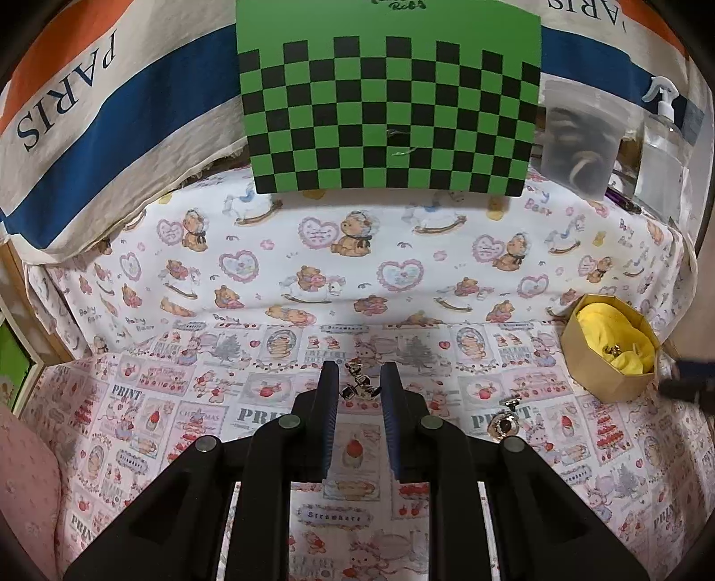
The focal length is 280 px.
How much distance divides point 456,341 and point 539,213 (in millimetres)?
136

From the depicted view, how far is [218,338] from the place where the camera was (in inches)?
9.90

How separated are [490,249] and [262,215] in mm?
178

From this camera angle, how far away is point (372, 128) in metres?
0.13

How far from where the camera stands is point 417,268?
8.37 inches

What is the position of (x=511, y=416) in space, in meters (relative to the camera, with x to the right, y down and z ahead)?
(0.124, 0.093, 0.177)

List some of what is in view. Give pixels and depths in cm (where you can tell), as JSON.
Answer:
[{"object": "gold pendant", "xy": [504, 423], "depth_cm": 17.3}, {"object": "pink cushion", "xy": [27, 487]}, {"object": "spray bottle", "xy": [662, 148]}, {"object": "clear container", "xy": [579, 143]}, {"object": "green checkerboard", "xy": [389, 112], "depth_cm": 12.2}]

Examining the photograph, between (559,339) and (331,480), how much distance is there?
0.26 m

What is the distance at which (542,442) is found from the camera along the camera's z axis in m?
0.15

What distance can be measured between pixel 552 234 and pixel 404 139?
157 mm

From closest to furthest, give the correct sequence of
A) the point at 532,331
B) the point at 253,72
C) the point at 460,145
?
the point at 253,72 < the point at 460,145 < the point at 532,331

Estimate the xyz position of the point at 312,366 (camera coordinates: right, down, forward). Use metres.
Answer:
(-0.036, 0.057, 0.221)

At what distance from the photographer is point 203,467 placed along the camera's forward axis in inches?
2.38

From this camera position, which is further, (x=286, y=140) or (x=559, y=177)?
(x=559, y=177)

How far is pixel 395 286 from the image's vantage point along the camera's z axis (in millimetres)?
225

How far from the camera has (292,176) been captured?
14.9 centimetres

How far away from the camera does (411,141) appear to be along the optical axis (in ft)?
0.44
